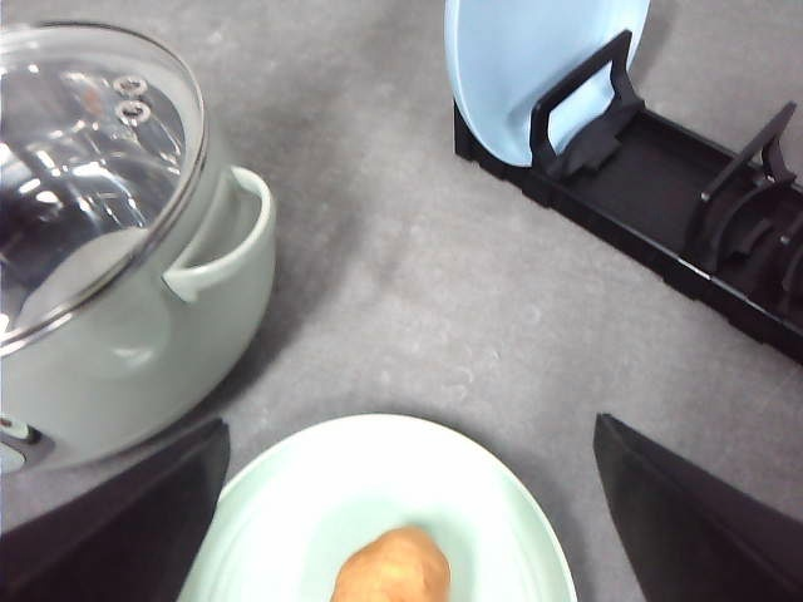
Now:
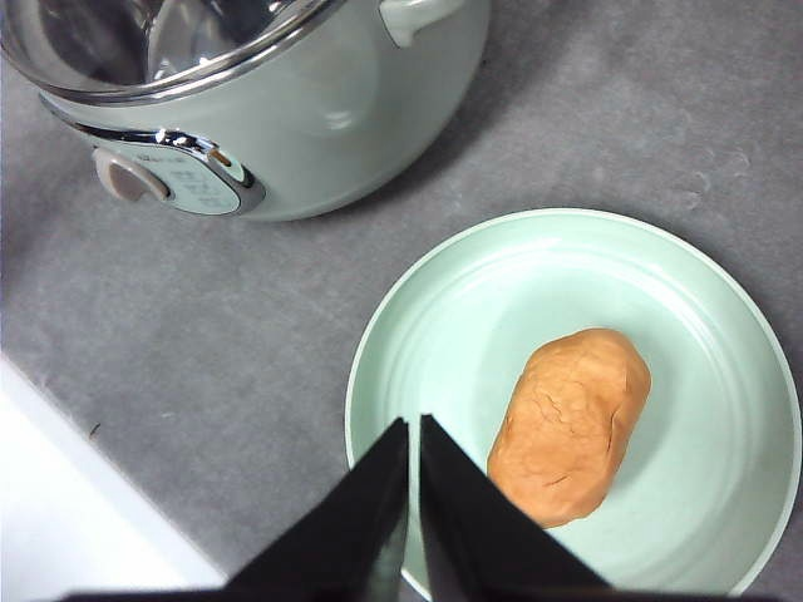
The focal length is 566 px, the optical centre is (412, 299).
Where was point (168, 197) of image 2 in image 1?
out of view
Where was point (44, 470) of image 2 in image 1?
out of view
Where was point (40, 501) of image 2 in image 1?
out of view
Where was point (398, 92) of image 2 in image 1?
[190, 335]
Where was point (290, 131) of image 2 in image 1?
[79, 386]
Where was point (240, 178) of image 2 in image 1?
[22, 436]
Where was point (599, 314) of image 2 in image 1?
[402, 508]
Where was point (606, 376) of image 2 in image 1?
[406, 579]
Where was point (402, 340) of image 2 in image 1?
[215, 574]
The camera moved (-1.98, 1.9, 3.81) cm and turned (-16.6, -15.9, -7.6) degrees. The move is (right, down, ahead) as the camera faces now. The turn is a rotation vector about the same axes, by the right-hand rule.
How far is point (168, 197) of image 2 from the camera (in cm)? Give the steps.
Same point in image 1: out of view, so can't triangulate
Depth ≈ 29.9 cm
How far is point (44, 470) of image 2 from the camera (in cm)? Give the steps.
Same point in image 1: out of view, so can't triangulate
Depth ≈ 35.8 cm
